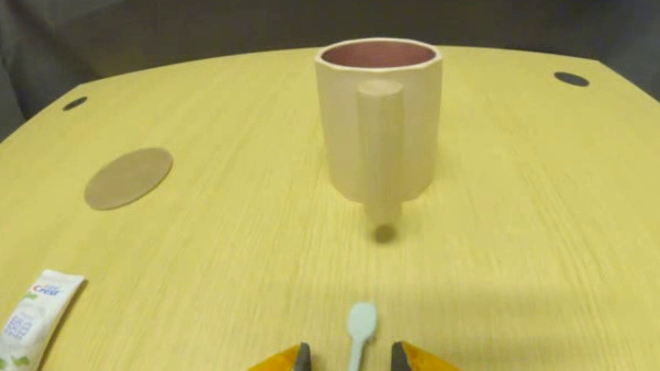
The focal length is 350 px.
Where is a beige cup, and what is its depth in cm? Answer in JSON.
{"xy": [376, 72], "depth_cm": 16.4}
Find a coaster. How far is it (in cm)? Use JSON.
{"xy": [126, 179], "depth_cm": 27.3}
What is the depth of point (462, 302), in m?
0.170
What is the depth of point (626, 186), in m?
0.231
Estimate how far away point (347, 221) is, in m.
0.222
